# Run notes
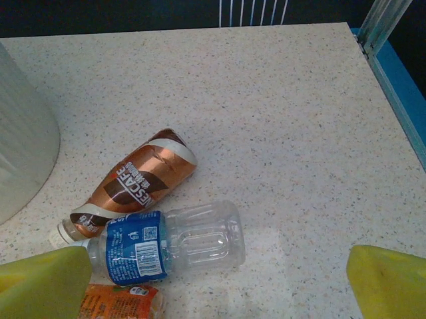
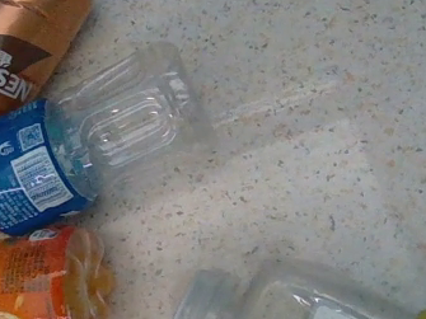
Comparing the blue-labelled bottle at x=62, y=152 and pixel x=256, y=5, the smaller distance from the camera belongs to the blue-labelled bottle at x=62, y=152.
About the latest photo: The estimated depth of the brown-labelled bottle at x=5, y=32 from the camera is 247 mm.
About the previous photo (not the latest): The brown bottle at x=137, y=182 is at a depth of 255 mm.
